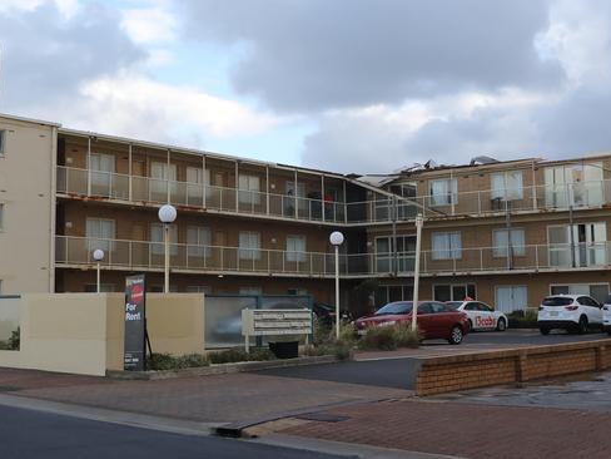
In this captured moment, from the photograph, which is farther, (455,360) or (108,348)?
(108,348)

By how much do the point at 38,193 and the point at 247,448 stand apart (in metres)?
29.7

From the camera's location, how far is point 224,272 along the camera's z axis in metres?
44.0

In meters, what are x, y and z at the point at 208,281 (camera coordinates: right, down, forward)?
(-5.16, 2.77, 45.22)

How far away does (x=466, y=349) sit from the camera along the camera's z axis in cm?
2536

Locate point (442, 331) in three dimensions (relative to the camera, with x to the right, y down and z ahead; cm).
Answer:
(464, 345, 2833)

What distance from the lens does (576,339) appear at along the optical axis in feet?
99.4

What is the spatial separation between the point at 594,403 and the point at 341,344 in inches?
423

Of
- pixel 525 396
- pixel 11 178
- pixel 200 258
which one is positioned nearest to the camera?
pixel 525 396

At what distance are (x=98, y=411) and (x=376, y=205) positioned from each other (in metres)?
37.3

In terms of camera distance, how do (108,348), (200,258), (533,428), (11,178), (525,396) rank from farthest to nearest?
(200,258) > (11,178) > (108,348) > (525,396) > (533,428)

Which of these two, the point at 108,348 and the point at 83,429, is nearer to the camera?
the point at 83,429

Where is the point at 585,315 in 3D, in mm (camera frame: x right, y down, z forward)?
(11512, 3531, 34193)

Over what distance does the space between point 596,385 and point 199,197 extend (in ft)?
99.8

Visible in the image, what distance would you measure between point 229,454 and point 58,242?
99.9 ft

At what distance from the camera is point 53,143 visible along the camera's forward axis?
125 ft

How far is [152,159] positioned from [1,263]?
9.99 metres

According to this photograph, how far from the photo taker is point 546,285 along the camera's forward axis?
44.7 m

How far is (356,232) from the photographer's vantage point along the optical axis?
52.4 meters

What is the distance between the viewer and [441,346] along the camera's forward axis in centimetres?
2726

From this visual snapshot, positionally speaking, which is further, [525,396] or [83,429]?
[525,396]

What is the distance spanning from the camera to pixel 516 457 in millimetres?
9083

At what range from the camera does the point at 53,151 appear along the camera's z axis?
3803 cm
